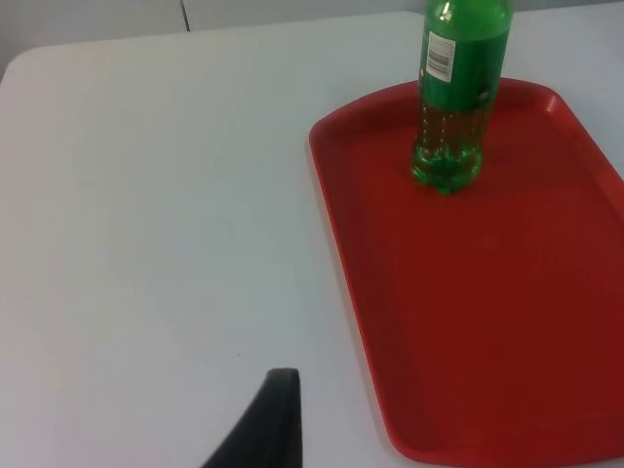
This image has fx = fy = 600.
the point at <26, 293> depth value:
0.49 meters
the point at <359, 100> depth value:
0.59 meters
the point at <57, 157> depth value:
0.59 meters
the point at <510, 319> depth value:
0.45 meters
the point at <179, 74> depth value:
0.67 meters
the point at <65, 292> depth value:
0.48 meters
